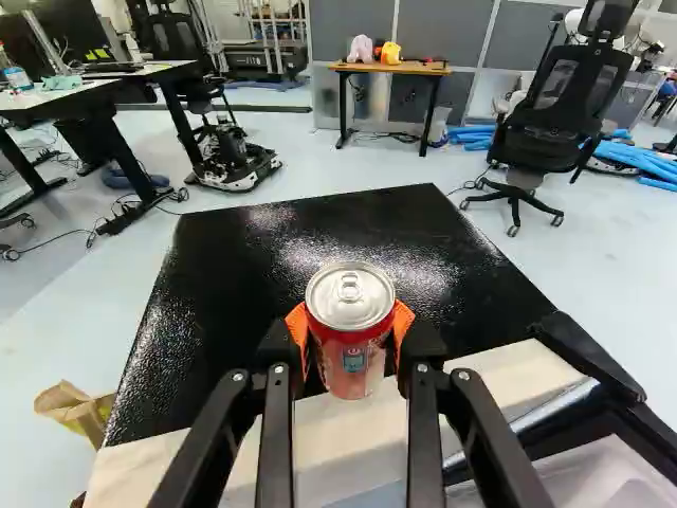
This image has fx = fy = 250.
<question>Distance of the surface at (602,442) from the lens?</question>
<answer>24.3 centimeters.</answer>
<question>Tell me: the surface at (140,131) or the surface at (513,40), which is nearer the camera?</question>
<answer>The surface at (513,40).</answer>
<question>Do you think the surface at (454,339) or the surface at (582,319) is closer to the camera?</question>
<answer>The surface at (454,339).</answer>
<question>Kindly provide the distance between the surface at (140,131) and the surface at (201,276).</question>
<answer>397.7 centimeters.</answer>
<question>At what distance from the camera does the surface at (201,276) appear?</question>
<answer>33.2 centimeters.</answer>
